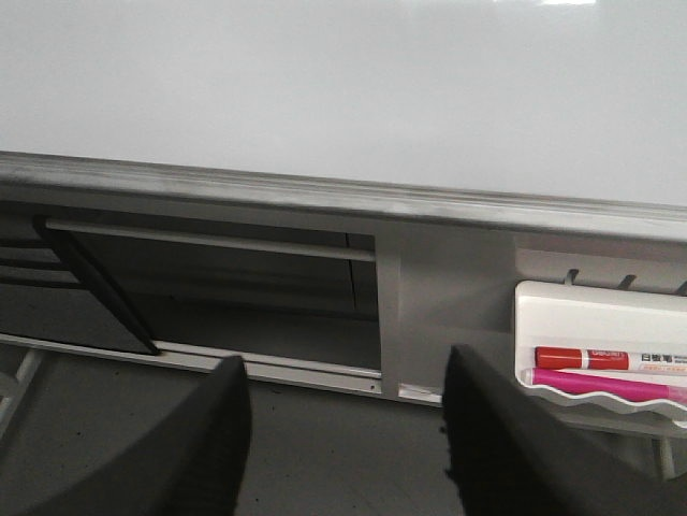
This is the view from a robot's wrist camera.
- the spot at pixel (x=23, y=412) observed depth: 1070mm
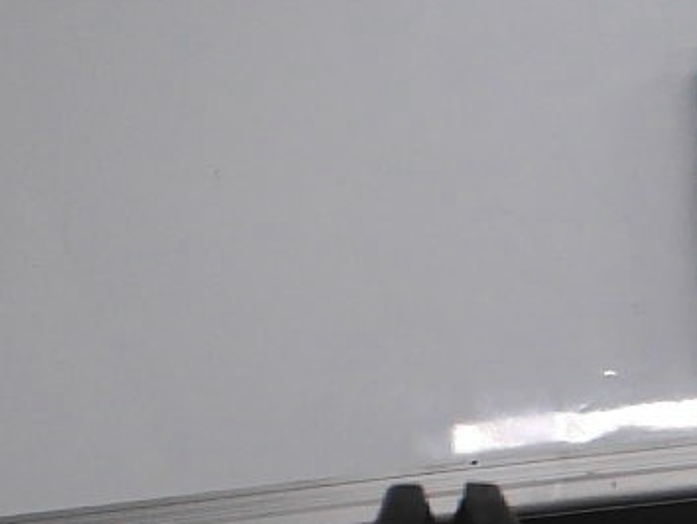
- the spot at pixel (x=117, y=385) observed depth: 353mm
